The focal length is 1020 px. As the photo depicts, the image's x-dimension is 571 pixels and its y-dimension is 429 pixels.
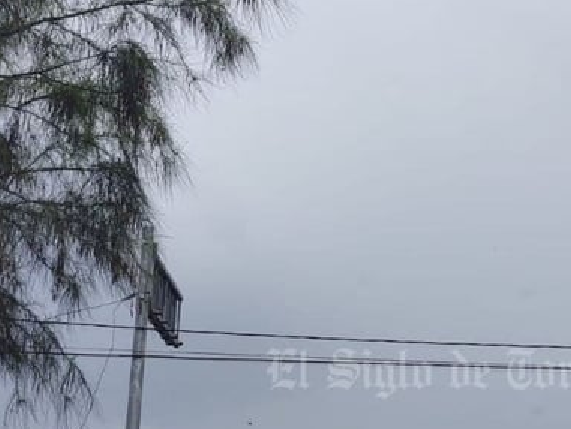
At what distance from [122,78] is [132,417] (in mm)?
11175

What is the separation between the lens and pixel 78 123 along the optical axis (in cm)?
751

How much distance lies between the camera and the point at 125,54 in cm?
757

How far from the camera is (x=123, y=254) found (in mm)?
7599

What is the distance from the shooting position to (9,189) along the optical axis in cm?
732

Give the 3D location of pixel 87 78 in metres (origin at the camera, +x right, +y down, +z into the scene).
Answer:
(-1.42, -0.97, 7.57)

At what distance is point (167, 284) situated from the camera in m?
12.8

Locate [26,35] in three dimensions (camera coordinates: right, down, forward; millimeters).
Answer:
(-1823, -1258, 7452)

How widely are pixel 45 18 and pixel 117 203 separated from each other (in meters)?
1.39

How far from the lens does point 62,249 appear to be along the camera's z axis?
24.5 ft

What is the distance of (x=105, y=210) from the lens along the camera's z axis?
7.56m

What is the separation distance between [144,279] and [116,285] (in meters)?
0.27

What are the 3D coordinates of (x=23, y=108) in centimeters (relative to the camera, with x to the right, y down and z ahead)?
(-185, -74, 746)

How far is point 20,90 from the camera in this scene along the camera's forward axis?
292 inches

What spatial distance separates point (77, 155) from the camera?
7.51 meters

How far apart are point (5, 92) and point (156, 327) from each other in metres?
11.0
